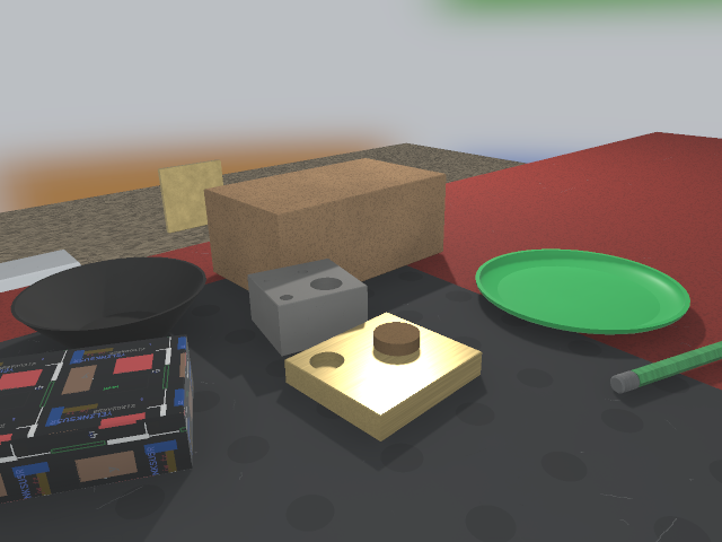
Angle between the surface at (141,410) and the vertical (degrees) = 89
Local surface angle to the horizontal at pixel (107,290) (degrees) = 50
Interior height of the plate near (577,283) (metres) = 0.009
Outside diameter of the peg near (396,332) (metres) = 0.028
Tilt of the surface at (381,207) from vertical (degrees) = 0
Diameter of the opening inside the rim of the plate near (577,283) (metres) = 0.145
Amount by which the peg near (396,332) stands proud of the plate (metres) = 0.008
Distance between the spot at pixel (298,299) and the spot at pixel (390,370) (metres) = 0.079
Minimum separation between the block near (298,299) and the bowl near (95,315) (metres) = 0.028
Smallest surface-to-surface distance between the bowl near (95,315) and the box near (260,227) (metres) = 0.043
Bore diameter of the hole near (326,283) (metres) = 0.022
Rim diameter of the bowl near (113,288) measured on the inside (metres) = 0.115
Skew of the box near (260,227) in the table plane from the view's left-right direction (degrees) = 42
